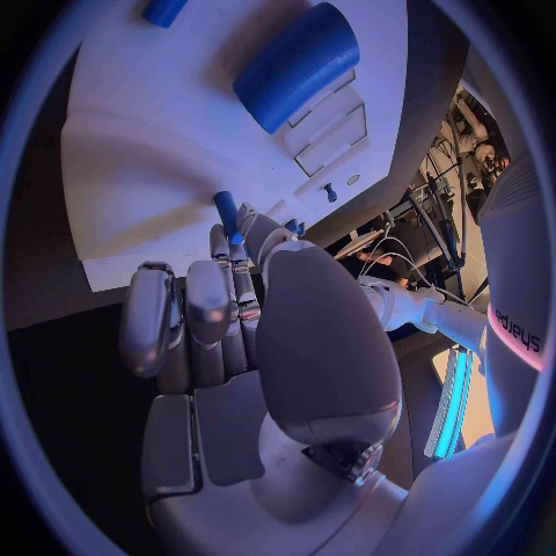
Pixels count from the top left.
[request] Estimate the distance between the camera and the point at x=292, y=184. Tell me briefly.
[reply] Maybe 177 mm.
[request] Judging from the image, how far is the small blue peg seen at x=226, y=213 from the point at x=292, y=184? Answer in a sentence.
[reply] I'd say 94 mm.
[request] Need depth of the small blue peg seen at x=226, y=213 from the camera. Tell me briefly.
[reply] Depth: 125 mm.
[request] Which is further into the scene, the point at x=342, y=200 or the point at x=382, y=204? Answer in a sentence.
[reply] The point at x=382, y=204 is further.
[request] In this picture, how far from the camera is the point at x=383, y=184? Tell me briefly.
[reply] 297 mm, roughly.
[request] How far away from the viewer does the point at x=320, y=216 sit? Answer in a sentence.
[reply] It's 305 mm away.
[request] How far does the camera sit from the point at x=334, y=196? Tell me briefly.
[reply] Close to 190 mm.
